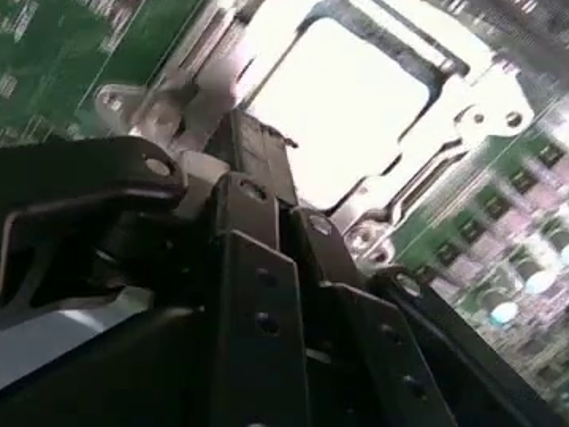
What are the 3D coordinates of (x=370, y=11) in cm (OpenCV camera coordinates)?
(2.1, -5.0, 15.7)

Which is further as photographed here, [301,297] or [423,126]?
[423,126]

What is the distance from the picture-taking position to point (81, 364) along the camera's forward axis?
7.1 centimetres

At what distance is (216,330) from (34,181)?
3.5cm

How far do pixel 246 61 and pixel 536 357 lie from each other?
0.160 meters

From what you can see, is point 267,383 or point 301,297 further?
point 301,297

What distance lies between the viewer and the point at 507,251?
211mm

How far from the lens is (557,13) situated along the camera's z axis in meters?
0.167

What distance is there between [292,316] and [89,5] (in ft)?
0.331

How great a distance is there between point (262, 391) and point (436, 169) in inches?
4.94

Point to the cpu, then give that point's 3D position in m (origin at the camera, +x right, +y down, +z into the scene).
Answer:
(347, 108), at (0.016, -0.027, 0.166)

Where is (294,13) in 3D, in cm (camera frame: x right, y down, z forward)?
(0.2, -4.8, 15.0)

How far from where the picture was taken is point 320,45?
6.10 inches

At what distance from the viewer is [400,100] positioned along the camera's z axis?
0.167 meters

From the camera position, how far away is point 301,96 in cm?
16.2

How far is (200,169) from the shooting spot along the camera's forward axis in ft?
0.422

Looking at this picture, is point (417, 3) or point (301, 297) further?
point (417, 3)

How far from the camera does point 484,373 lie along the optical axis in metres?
0.108
